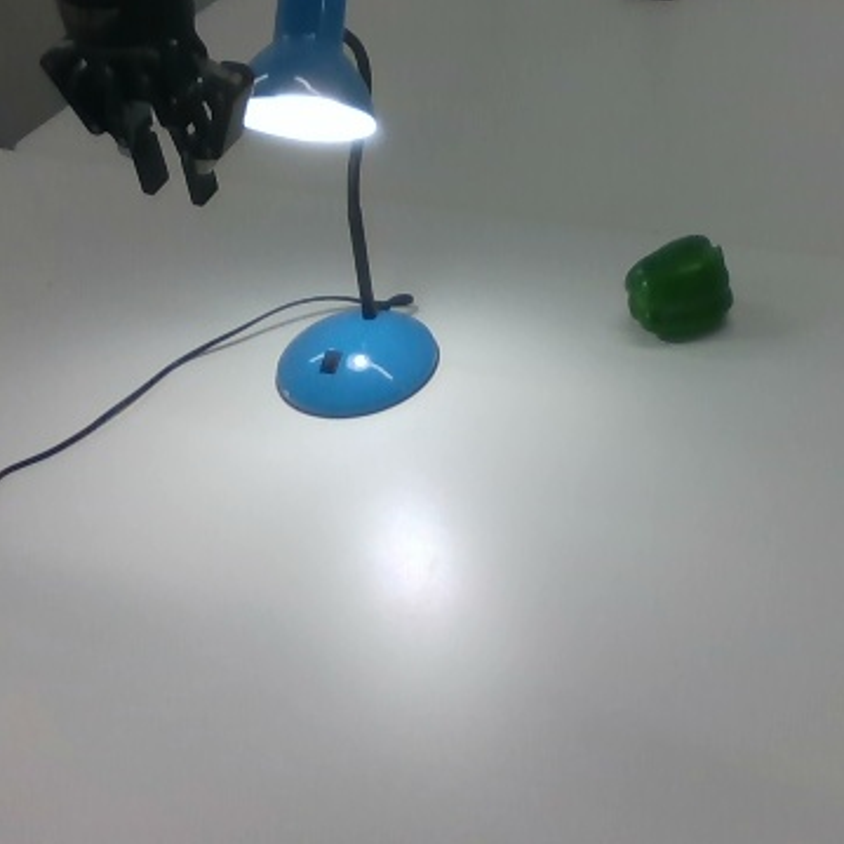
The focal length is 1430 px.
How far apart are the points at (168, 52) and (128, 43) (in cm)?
2.8
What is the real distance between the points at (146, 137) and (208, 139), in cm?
6.5
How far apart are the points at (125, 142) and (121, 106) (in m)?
0.033
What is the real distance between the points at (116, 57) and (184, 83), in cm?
4.5
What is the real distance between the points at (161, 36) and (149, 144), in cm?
11.2
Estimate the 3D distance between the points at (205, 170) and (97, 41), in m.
0.114
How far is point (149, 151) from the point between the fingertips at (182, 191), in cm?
3.3
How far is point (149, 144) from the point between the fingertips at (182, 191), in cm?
3.7
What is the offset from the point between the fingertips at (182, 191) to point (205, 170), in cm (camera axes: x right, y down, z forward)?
2.2, -1.1, -3.3
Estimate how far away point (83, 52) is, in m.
0.848
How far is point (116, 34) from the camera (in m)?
0.794
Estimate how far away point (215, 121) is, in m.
0.840
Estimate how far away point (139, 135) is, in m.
0.890
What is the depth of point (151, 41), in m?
0.802
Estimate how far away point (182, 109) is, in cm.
86.1
